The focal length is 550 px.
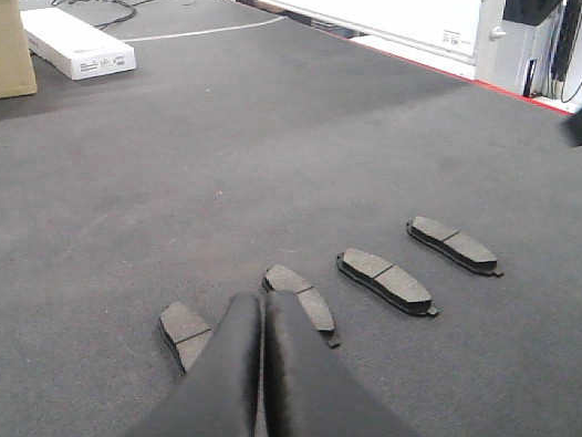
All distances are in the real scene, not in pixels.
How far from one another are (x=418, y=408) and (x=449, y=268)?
183 millimetres

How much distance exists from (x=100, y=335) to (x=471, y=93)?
32.19 inches

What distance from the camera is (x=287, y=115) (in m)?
0.932

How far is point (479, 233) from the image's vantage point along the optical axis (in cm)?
62.2

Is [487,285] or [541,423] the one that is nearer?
[541,423]

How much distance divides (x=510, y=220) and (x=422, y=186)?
0.116 metres

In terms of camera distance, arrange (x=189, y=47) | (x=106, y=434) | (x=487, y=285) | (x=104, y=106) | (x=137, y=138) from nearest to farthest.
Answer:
1. (x=106, y=434)
2. (x=487, y=285)
3. (x=137, y=138)
4. (x=104, y=106)
5. (x=189, y=47)

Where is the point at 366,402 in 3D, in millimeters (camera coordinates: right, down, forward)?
(11, 27, 83)

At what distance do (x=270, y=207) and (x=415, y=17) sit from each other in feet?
2.539

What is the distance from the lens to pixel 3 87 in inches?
38.84

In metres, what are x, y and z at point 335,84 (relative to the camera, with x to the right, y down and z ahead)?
(0.088, -0.266, 1.078)

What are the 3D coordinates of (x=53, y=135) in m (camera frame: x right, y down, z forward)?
(-0.377, -0.132, 0.848)

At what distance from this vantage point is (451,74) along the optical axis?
3.691ft

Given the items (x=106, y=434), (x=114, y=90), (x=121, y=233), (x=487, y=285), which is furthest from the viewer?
(x=114, y=90)

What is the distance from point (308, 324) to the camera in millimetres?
113

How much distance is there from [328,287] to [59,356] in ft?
0.815

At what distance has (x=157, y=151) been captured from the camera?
803 mm

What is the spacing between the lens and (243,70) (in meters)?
1.164

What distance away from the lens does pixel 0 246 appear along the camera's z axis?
58.8 cm

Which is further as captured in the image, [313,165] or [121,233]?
[313,165]

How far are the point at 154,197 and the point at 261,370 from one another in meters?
0.602

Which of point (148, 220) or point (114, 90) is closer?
point (148, 220)

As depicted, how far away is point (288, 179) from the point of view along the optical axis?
0.728m
